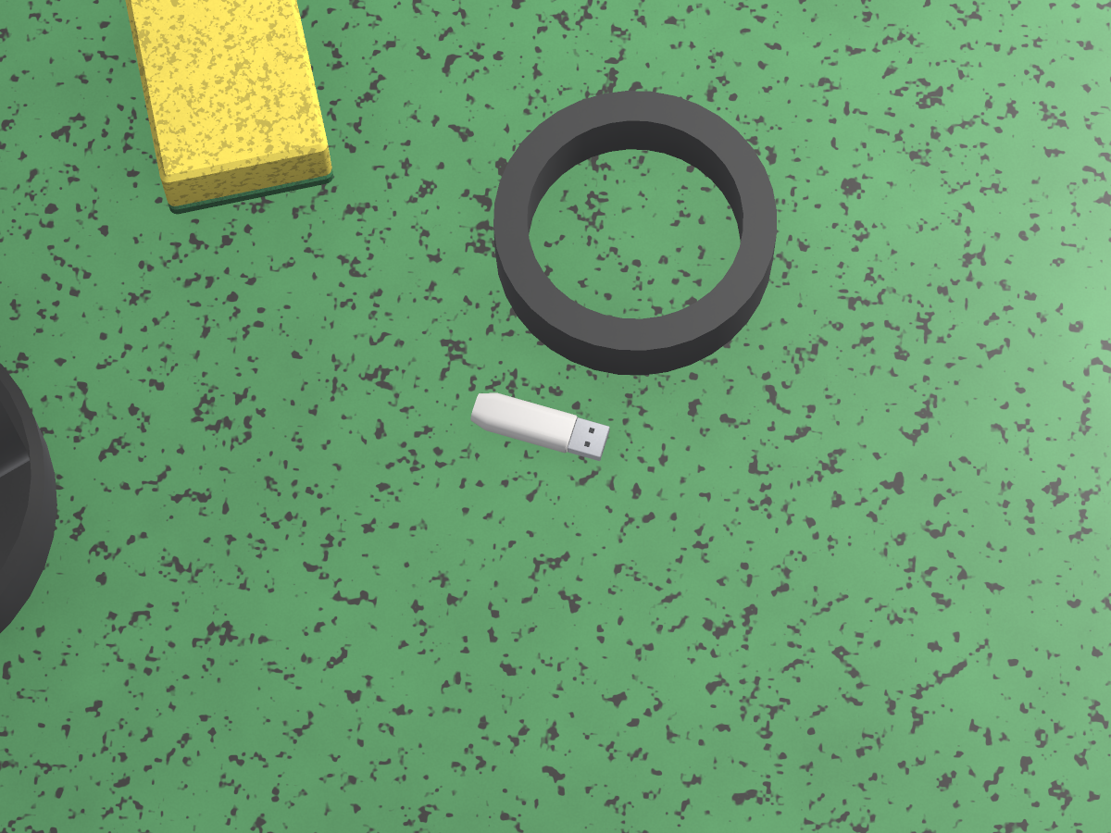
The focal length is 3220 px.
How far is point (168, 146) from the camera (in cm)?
113.3
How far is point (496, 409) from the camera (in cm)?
112.1
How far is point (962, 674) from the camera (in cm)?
109.5
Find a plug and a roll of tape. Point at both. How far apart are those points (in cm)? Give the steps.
Plug: at (540, 425), depth ≈ 111.9 cm
Roll of tape: at (654, 132), depth ≈ 114.9 cm
Offset in the image plane ≈ 11.2 cm
Depth offset = 114.9 − 111.9 = 3.0 cm
Total distance = √(offset in the image plane² + depth offset²) = √(11.2² + 3.0²) = 11.6 cm
